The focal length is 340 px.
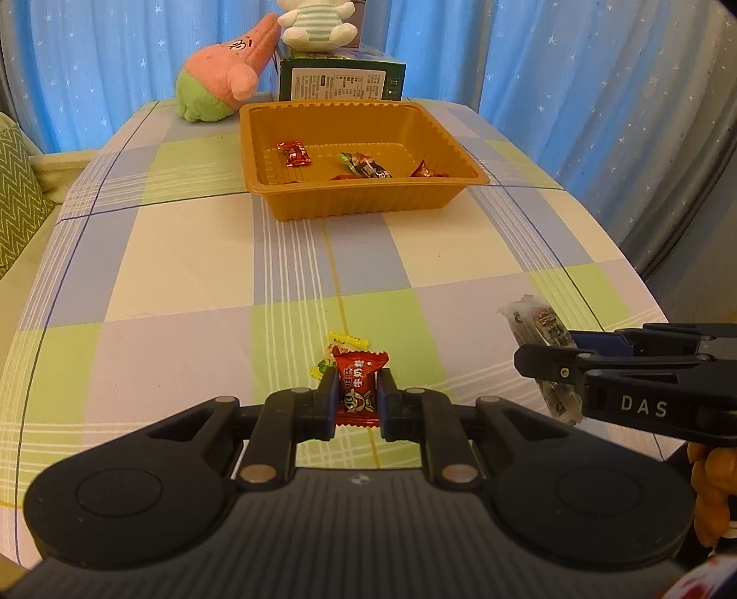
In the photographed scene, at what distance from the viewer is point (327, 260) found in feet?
1.083

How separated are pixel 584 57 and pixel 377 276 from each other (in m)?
0.901

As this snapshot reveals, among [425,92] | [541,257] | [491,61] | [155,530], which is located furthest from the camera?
[425,92]

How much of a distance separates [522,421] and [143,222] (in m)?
0.400

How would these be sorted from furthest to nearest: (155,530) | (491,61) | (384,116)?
(491,61), (384,116), (155,530)

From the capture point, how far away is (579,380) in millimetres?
132

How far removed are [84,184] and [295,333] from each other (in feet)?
1.343

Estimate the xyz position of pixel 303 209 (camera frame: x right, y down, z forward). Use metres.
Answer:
(-0.058, -0.086, 0.346)

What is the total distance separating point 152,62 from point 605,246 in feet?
3.736

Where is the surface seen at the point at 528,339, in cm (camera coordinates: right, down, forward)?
(9.7, 2.7, 18.1)

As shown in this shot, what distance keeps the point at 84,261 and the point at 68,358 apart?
0.123 m

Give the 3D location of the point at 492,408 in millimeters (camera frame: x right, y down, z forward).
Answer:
(38, 33, 89)

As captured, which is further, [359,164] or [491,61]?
[491,61]

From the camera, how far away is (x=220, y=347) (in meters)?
0.254

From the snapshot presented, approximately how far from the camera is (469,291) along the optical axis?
1.083ft

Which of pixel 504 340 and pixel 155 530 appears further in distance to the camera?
pixel 504 340

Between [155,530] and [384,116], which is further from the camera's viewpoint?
[384,116]

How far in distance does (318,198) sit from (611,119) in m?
1.020

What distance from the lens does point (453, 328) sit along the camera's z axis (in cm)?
29.8

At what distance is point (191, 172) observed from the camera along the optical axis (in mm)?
400

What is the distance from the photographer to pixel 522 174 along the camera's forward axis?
52.6 cm

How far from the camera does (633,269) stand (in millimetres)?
404

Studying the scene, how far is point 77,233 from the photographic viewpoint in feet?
1.004
